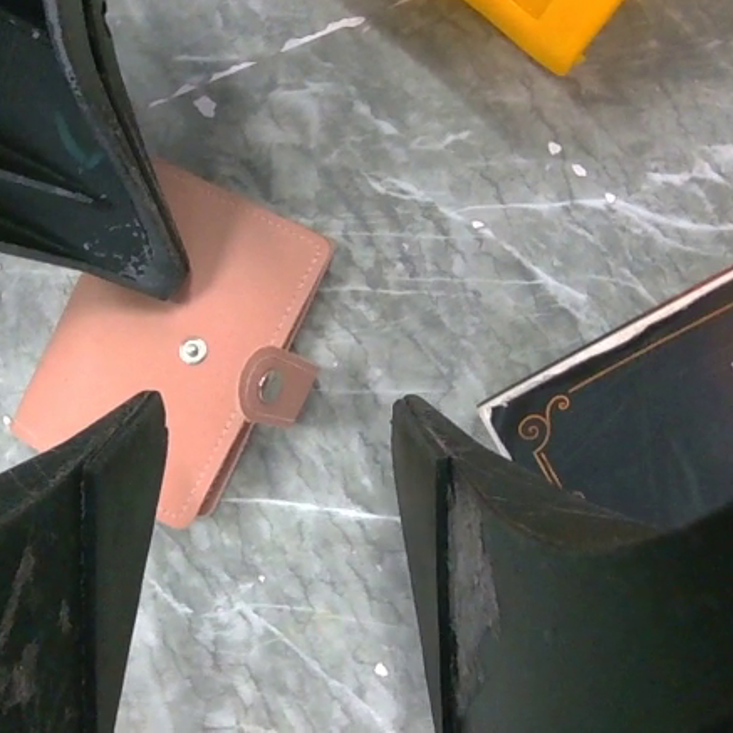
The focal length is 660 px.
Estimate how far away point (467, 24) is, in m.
0.225
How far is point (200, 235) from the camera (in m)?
0.217
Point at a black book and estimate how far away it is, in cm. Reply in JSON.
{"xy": [690, 410], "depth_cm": 18.9}
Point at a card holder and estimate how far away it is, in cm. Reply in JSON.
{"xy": [210, 348], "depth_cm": 21.3}
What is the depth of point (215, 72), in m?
0.239
